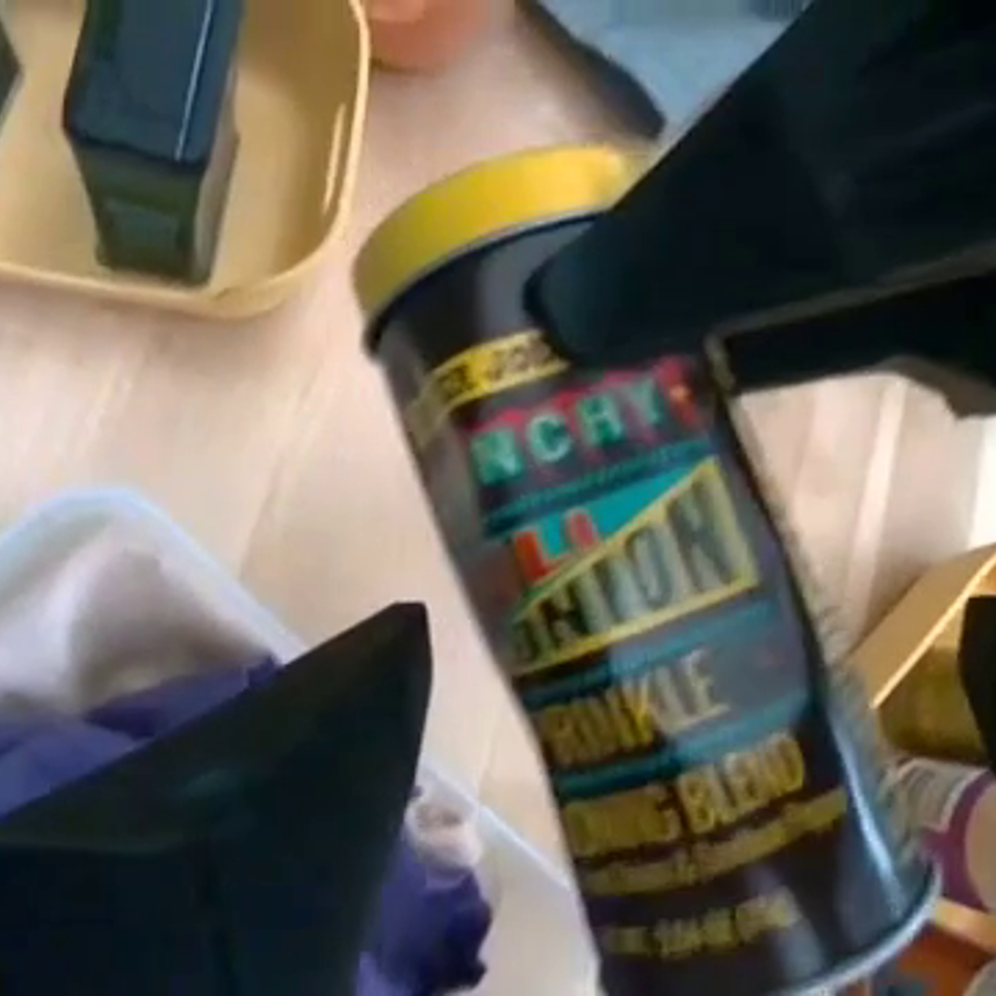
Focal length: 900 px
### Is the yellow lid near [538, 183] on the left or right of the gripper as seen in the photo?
left

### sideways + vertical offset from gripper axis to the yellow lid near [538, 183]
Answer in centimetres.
1.8 centimetres to the left, 5.3 centimetres up

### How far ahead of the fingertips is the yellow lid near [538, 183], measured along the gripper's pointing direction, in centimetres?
2.4 centimetres

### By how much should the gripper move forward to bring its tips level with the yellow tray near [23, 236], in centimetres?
17.6 centimetres

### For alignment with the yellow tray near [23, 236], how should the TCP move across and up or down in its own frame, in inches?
7.1 inches to the left, 1.4 inches up

